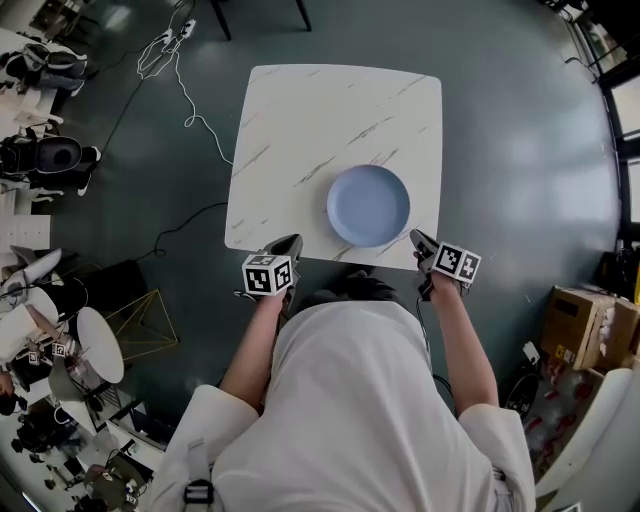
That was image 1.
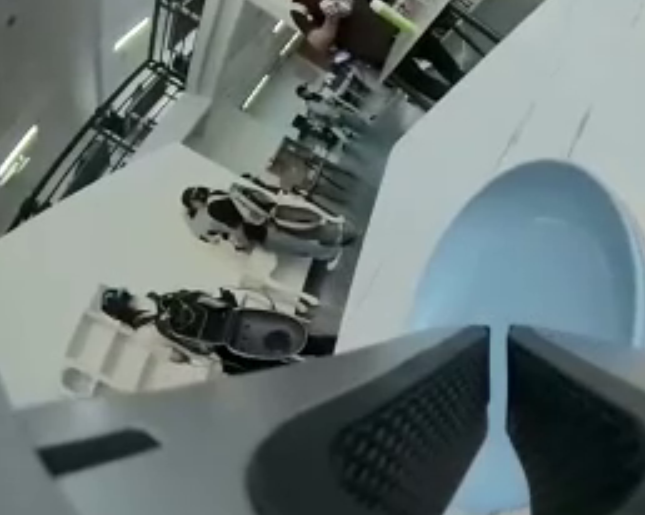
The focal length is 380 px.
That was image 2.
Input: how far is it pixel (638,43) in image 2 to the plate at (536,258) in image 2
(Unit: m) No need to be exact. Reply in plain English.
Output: About 0.2 m, straight-line.
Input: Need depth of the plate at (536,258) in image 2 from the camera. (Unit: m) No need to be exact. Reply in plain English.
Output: Around 0.3 m.
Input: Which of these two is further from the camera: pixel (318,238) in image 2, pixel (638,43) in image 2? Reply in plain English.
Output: Looks like pixel (318,238) in image 2.
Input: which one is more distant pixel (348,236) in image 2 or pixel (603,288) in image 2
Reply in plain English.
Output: Pixel (348,236) in image 2 lies farther out.
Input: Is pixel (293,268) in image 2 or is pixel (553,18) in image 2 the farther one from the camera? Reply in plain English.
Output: It would be pixel (293,268) in image 2.
